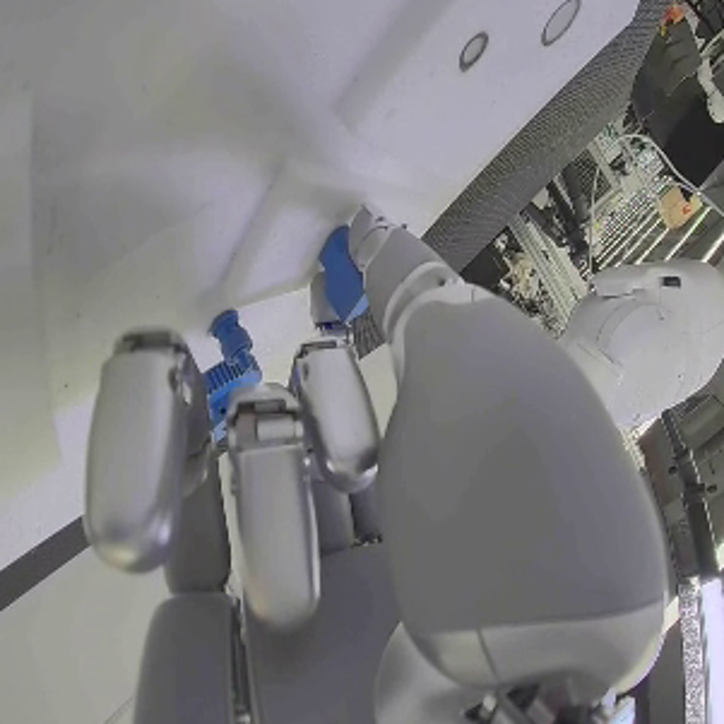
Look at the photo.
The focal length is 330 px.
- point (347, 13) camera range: 2.3 inches.
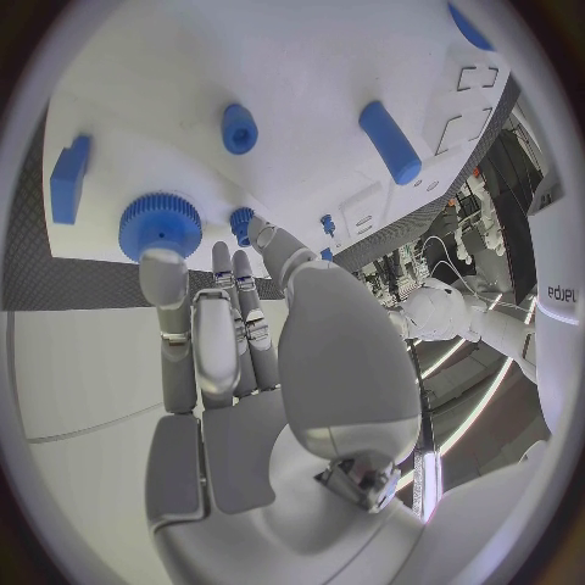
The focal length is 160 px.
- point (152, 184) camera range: 2.7 inches.
